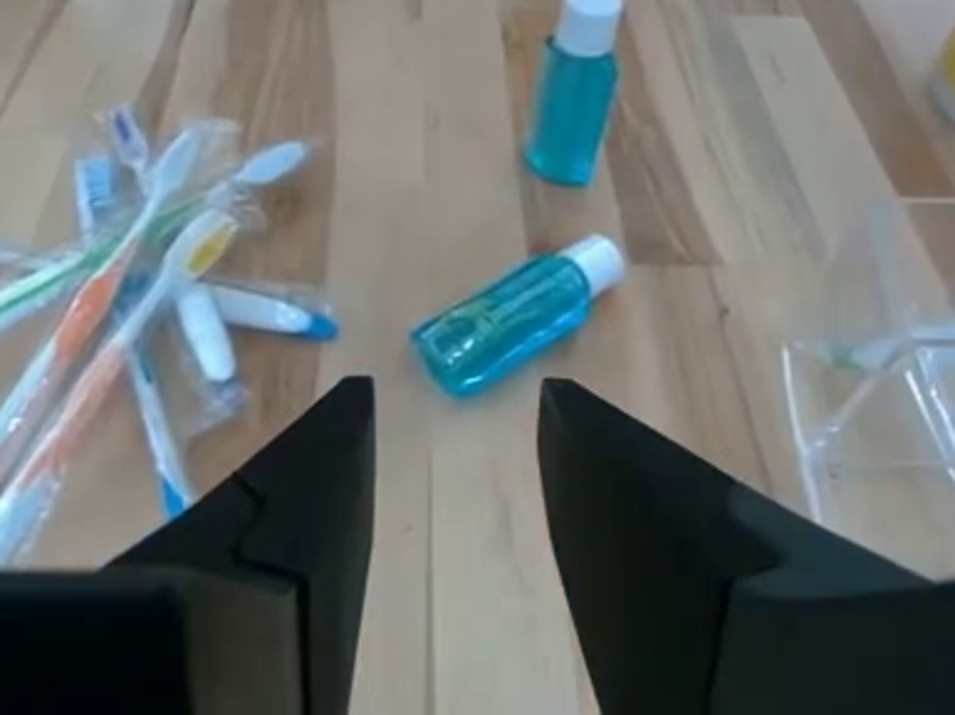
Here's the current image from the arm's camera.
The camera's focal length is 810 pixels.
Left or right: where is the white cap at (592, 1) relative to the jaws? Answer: Right
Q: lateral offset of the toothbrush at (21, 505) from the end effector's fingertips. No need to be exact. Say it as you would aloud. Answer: Left five inches
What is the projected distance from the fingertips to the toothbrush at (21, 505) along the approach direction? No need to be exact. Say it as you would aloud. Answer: Five inches
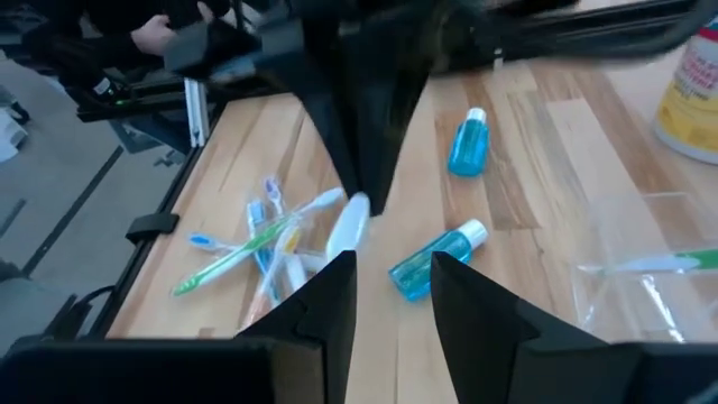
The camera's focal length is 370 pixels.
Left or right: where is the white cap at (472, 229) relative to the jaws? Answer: Right
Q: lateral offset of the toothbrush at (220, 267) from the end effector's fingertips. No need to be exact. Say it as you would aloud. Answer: Left six inches
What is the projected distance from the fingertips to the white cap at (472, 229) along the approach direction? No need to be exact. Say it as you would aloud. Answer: Seven inches
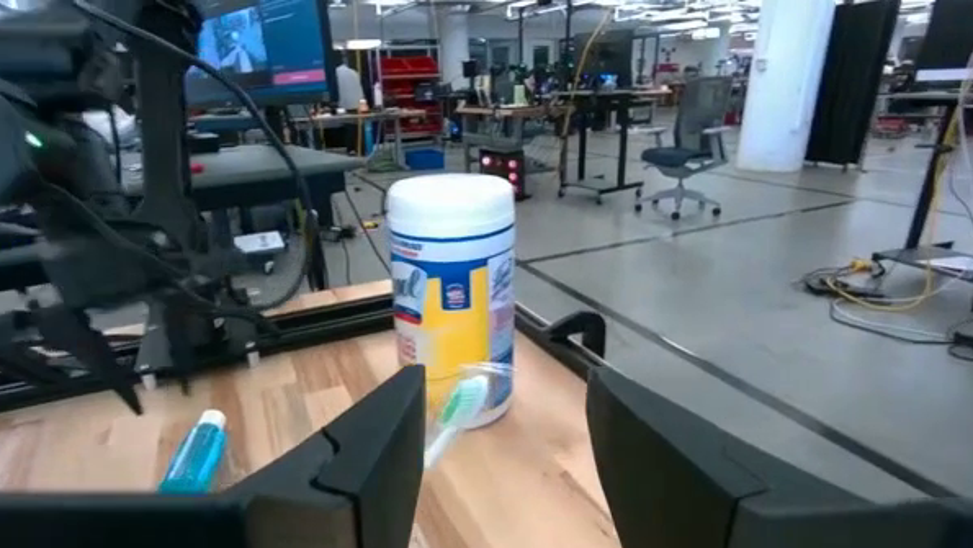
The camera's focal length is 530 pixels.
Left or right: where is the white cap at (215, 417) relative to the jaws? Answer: Left
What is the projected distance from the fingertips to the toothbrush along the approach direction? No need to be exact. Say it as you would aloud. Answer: Five inches
